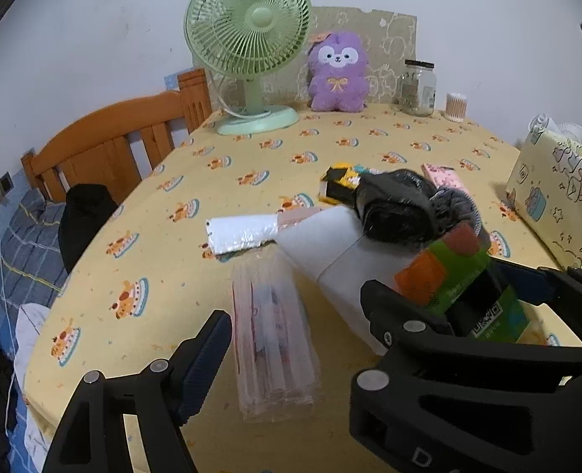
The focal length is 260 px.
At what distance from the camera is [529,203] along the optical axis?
0.590ft

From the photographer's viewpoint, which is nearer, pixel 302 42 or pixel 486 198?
pixel 486 198

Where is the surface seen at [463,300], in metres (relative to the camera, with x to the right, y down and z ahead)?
(0.082, 0.031, 0.101)

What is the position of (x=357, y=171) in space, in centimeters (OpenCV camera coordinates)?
(6.2, -6.2, 23.3)

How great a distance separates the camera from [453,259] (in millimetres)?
109

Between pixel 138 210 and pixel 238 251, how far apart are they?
16.9 centimetres

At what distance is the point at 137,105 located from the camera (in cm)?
58.4

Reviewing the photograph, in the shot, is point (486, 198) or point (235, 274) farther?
point (486, 198)

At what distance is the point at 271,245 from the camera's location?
0.201 meters

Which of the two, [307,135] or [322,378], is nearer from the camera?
[322,378]

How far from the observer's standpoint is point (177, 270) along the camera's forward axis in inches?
7.46

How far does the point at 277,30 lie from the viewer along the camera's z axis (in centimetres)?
31.7

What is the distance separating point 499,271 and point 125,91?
89.3 centimetres

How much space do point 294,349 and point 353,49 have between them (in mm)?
618

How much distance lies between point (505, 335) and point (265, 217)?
0.591 ft

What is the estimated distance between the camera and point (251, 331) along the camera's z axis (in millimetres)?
143

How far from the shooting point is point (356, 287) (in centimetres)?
12.8

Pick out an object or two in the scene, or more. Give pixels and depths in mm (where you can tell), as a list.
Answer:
- glossy green tissue pack (460, 284): 104 mm
- ribbed clear plastic sleeve (273, 334)
